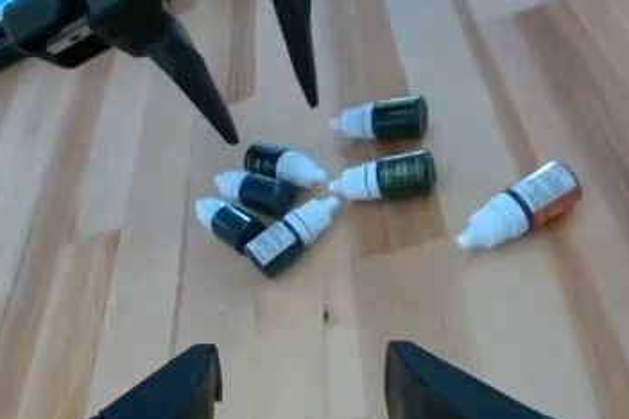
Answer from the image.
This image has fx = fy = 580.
(1) would 3in of forward travel leave the gripper short of the dark bottle near column 276, row 247
Write 1 for yes and 0 for no.
Solution: 1
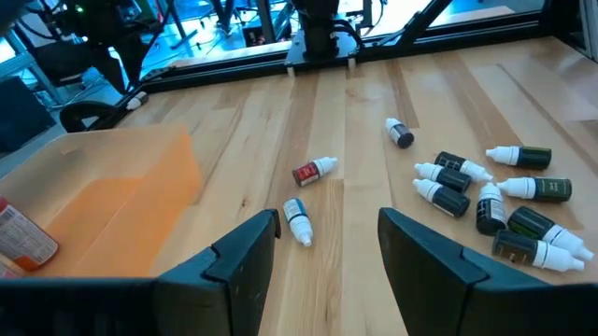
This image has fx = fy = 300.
(2) would 13in of forward travel leave the gripper short of the red bottle near column 28, row 246
Write 1 for yes and 0 for no.
Solution: 0
